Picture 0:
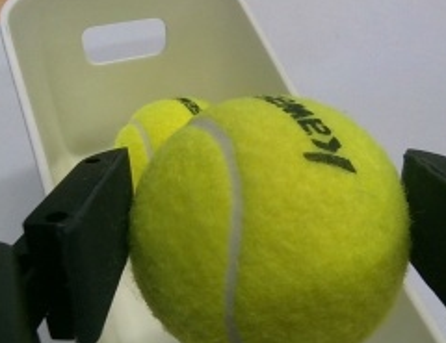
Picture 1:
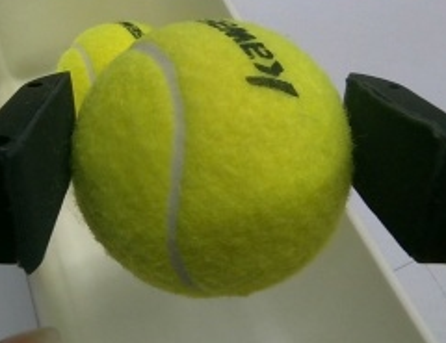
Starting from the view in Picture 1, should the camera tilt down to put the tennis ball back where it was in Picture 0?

No.

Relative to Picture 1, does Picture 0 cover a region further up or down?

Up.

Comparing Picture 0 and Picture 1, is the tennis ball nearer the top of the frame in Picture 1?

Yes.

